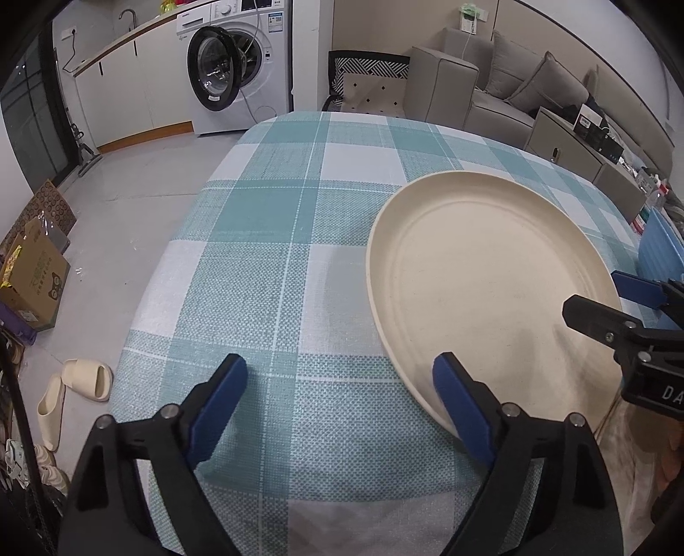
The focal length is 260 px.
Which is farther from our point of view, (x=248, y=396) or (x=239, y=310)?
(x=239, y=310)

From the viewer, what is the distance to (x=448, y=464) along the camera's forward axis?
9.5 centimetres

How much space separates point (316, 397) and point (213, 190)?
0.618 feet

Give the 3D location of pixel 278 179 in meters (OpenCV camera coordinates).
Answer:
(-0.052, -0.089, 0.208)

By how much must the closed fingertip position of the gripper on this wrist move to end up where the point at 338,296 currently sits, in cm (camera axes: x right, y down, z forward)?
(-0.1, -2.8, 1.5)

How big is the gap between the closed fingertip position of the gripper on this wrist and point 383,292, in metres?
0.038

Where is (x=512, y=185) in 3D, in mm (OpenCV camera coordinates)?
(145, -82, 175)

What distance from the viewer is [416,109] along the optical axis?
1126 mm

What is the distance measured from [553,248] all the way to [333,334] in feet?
0.643

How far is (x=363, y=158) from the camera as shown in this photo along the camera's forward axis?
0.774ft

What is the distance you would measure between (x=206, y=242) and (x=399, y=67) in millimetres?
1851

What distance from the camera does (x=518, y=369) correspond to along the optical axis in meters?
0.118

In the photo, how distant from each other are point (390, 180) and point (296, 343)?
162 millimetres

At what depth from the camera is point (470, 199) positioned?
18.7cm

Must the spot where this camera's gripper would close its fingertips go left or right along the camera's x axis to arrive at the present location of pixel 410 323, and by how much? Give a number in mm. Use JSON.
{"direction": "right", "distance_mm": 37}

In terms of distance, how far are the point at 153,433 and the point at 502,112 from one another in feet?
4.557

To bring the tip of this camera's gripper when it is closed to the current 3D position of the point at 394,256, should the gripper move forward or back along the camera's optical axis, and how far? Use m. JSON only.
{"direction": "forward", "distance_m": 0.023}

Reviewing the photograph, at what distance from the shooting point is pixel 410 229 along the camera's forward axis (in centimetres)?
16.8

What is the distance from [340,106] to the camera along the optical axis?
147.4 centimetres

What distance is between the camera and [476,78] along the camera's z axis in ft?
2.376

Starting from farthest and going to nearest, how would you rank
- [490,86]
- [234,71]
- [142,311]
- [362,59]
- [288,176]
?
[362,59], [490,86], [234,71], [288,176], [142,311]

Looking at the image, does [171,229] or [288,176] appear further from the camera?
[171,229]

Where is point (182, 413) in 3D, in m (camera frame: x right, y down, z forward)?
(-0.050, 0.041, 0.064)

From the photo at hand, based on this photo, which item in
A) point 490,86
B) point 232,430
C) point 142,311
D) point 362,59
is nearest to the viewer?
point 232,430

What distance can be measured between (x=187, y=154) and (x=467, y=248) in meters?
1.519

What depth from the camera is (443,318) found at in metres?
0.136

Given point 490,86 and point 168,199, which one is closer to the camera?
point 168,199
